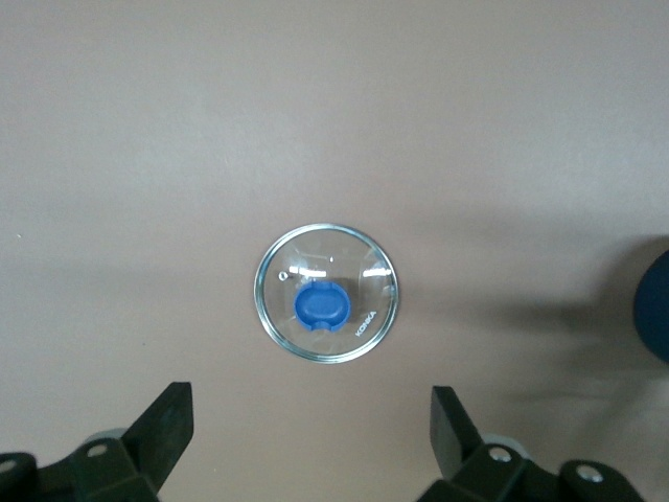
Measured across, the blue knob seen at (x=321, y=303) comes to 2.4 inches.
Measured across, the lid seen at (x=330, y=323) comes to 6.8 inches.
The lid seen at (x=330, y=323) lies at roughly 17.5 inches from the camera.
From the lens, the blue knob seen at (x=321, y=303) is about 17.3 inches away.
